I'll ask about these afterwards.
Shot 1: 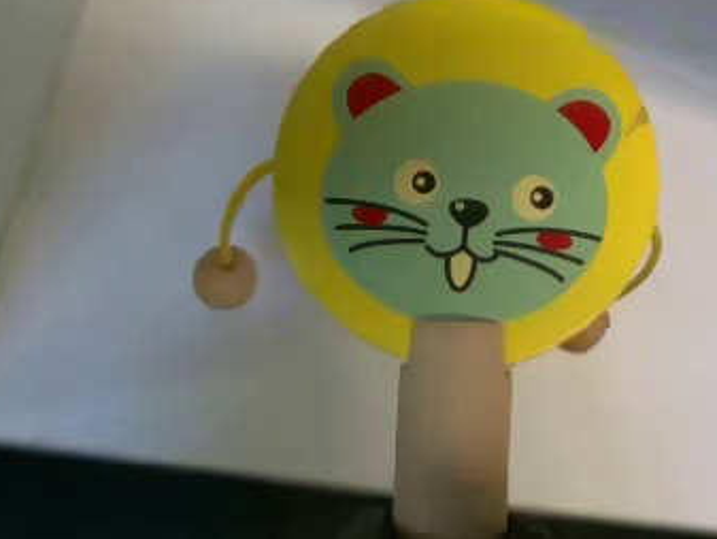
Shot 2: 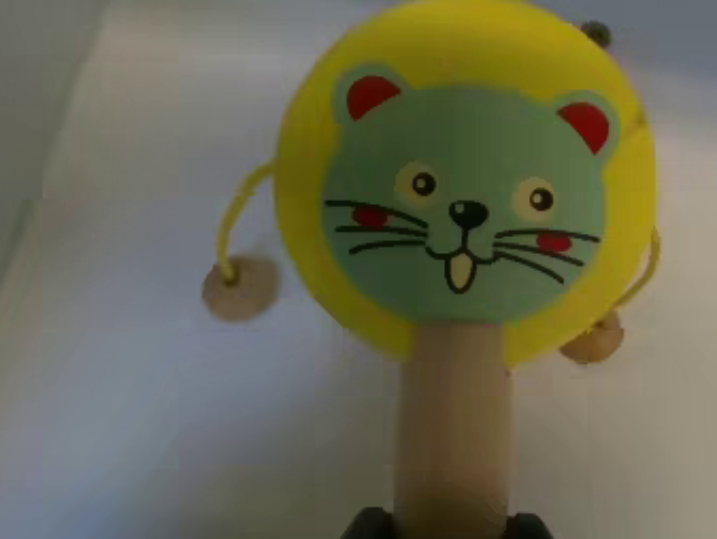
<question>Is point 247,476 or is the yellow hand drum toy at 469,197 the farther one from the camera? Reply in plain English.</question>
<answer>point 247,476</answer>
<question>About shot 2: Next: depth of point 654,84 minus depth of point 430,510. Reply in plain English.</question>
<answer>9.0 centimetres behind.</answer>
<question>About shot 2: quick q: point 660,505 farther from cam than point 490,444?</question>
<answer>Yes.</answer>
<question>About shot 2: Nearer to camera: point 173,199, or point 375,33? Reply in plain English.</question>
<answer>Closer: point 375,33</answer>
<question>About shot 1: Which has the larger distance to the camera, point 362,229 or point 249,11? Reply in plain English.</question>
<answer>Point 249,11 sits farther back.</answer>
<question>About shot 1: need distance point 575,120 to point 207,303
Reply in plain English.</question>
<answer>11.9 centimetres or so.</answer>
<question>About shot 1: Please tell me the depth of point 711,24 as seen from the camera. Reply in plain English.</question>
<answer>Depth: 25.1 centimetres.</answer>
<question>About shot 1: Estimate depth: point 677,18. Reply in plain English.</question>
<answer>About 24.8 centimetres.</answer>
